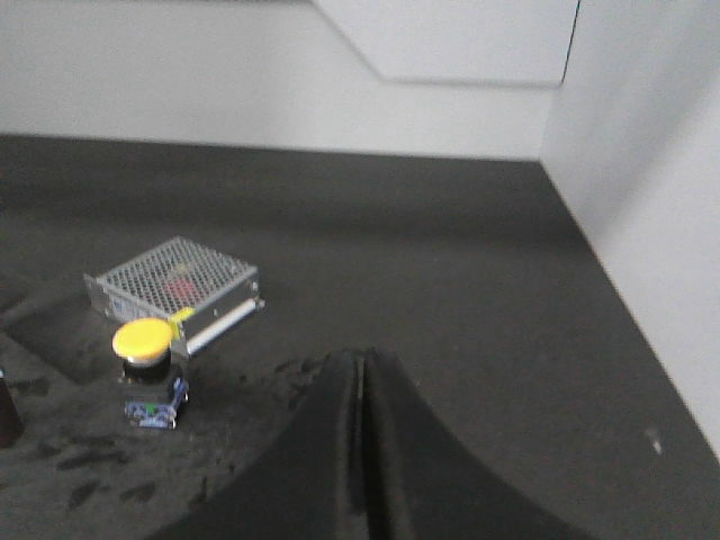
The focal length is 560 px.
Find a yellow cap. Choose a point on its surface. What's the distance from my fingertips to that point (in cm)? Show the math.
Where the fingertips would meet: pixel (359, 390), depth ≈ 12.0 cm
Yellow cap: pixel (141, 340), depth ≈ 37.8 cm
Forward = object depth - fingertip depth = 37.8 - 12.0 = 25.8 cm
Right of the fingertips ≈ -14.7 cm
Down from the fingertips ≈ 3.0 cm
Total distance = sqrt(forward^2 + right^2 + down^2) = sqrt(25.8^2 + (-14.7)^2 + 3.0^2) = 29.8 cm
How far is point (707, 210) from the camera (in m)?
0.432
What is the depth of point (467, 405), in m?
0.436
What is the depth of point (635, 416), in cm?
43.0
